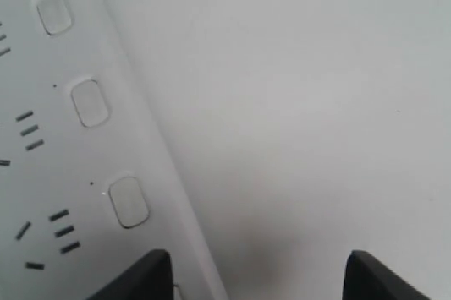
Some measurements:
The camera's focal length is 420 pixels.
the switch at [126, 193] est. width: 11 millimetres
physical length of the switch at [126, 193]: 18 millimetres
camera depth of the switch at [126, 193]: 154 millimetres
